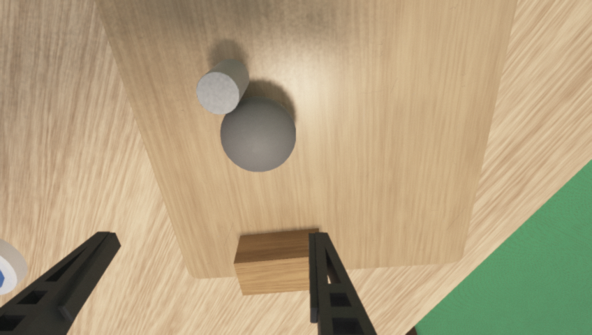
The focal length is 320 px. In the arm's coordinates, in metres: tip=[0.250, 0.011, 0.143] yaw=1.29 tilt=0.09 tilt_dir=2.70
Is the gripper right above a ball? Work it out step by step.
Ball: at (258, 134)
Going straight down, the gripper lands at: (255, 117)
Gap right in the picture ≈ 0.003 m
Gap up in the picture ≈ -0.011 m
Picture right, in the arm's axes = (cos(yaw), sin(yaw)) = (cos(1.29), sin(1.29)) = (0.277, 0.961)
Picture up, in the arm's axes = (-sin(yaw), cos(yaw)) = (-0.961, 0.277)
Move = gap right × picture right + gap up × picture up = 0.003 × (0.277, 0.961) + (-0.011) × (-0.961, 0.277) = (0.011, 0.000) m
New position = tip + move = (0.250, 0.011) + (0.011, 0.000) = (0.261, 0.011) m
Distance to move = √(0.011² + 0.000²) = 0.011 m
Lined up (within 0.02 m)? 0.011 < 0.02, so yes
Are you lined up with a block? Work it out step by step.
Block: at (273, 262)
Going straight down, the gripper lands at: (255, 117)
Gap right in the picture ≈ 0.006 m
Gap up in the picture ≈ -0.165 m
Picture right, in the arm's axes = (cos(yaw), sin(yaw)) = (cos(1.29), sin(1.29)) = (0.277, 0.961)
Picture up, in the arm's axes = (-sin(yaw), cos(yaw)) = (-0.961, 0.277)
Move = gap right × picture right + gap up × picture up = 0.006 × (0.277, 0.961) + (-0.165) × (-0.961, 0.277) = (0.160, -0.040) m
New position = tip + move = (0.250, 0.011) + (0.160, -0.040) = (0.410, -0.029) m
Distance to move = √(0.160² + (-0.040)²) = 0.165 m
Lined up (within 0.02 m)? 0.165 ≥ 0.02, so no
